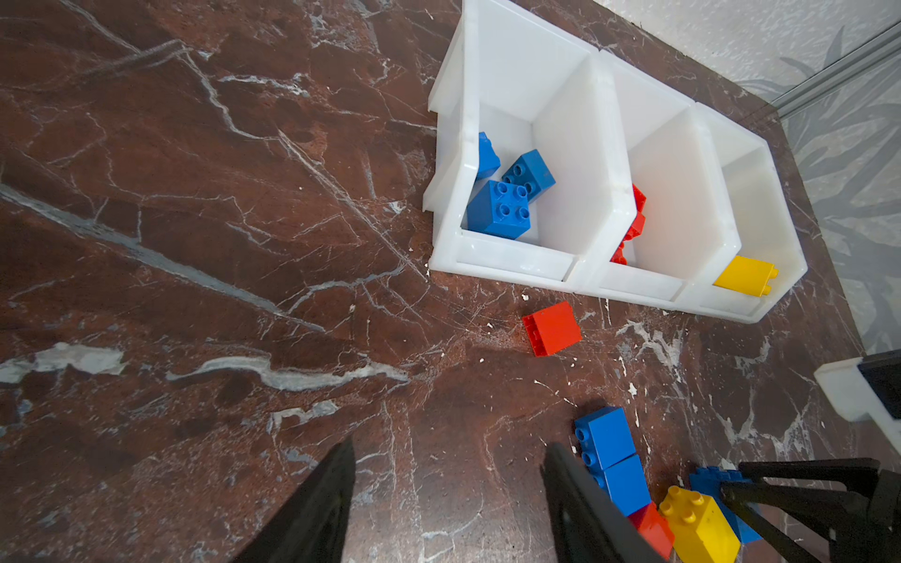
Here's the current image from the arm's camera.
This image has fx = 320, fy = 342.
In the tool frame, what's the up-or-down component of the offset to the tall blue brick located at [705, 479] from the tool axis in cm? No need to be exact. Down: 17 cm.
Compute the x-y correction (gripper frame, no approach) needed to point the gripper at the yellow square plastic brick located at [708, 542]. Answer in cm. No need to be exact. Right: 19 cm; down: 17 cm.
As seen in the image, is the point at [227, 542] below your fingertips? Yes.
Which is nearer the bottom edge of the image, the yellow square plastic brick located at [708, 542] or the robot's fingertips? The yellow square plastic brick located at [708, 542].
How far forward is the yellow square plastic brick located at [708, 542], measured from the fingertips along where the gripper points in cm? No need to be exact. 6 cm.
